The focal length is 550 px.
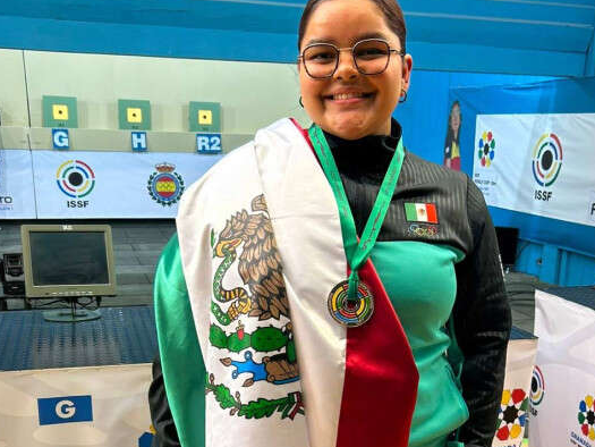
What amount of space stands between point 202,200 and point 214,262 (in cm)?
11

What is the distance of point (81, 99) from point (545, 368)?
7.47m

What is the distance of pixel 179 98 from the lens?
322 inches

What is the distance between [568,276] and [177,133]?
5.45 m

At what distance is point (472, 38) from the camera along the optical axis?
3.27m

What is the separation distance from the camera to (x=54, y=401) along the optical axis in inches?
52.3

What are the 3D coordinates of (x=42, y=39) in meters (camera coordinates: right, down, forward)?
(-1.18, -0.85, 2.64)

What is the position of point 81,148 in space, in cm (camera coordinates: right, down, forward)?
(-289, -101, 753)

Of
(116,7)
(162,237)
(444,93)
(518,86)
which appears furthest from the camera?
(162,237)

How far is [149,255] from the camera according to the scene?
5.97m

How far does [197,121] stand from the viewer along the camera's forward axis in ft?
26.8

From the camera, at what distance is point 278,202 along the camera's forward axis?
0.83 m

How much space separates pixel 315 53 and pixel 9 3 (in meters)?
2.32

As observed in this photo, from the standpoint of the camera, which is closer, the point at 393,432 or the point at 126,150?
the point at 393,432

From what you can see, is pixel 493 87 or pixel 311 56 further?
pixel 493 87

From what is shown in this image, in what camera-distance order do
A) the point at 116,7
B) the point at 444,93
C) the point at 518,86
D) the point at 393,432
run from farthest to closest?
the point at 444,93, the point at 518,86, the point at 116,7, the point at 393,432

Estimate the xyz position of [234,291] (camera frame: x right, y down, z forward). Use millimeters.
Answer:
(-92, 98, 801)

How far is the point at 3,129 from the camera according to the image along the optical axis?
721 centimetres

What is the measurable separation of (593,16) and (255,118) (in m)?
5.59

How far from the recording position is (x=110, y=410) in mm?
1370

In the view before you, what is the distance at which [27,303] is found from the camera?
183 cm

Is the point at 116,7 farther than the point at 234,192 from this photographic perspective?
Yes

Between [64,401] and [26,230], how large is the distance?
0.46 m
